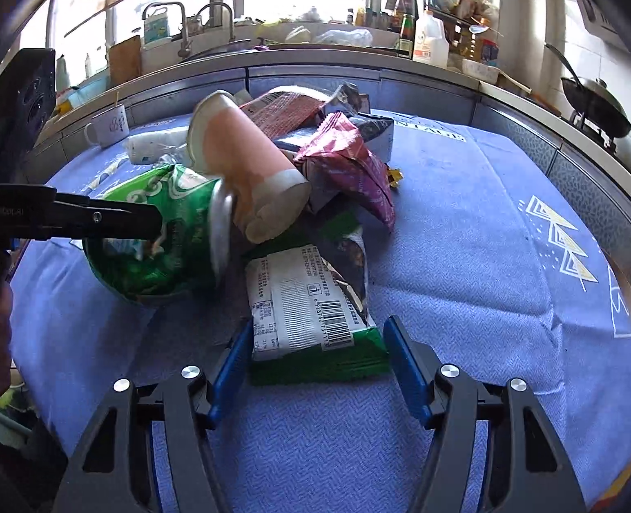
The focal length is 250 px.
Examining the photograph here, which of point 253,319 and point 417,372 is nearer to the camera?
point 417,372

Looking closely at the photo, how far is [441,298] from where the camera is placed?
136 mm

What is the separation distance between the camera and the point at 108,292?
0.136 metres

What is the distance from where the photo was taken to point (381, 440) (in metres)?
0.086

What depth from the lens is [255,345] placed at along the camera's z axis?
0.344 ft

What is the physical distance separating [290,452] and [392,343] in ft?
0.217

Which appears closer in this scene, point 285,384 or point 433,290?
point 285,384

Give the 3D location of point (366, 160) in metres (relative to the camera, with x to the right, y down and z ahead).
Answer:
(0.028, -0.053, 0.130)

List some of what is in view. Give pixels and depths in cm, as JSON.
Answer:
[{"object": "magenta packet", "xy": [349, 164], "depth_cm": 12.8}, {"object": "green-edged white wrapper", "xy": [309, 316], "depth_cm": 11.1}]

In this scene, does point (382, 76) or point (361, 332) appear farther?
point (382, 76)

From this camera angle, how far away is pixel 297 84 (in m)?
0.582

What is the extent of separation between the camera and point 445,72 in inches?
21.83

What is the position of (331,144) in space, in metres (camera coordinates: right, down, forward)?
(0.008, -0.062, 0.130)

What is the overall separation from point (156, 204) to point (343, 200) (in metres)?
0.129

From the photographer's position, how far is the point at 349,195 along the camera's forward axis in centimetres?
14.1

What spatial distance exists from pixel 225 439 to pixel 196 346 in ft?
0.166

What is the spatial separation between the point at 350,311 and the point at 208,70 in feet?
2.381

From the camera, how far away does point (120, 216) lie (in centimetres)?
9.1
